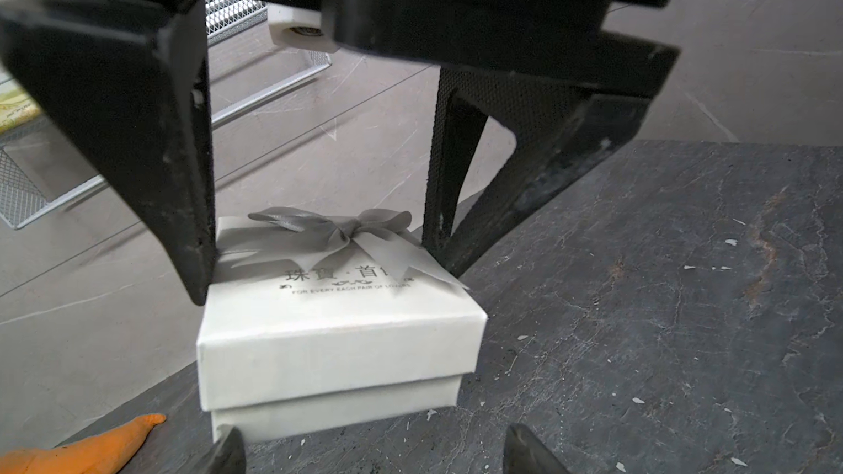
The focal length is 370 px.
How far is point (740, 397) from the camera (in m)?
0.240
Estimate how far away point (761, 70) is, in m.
0.478
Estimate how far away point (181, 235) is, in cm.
8.4
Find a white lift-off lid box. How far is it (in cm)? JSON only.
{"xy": [337, 341], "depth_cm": 9.2}
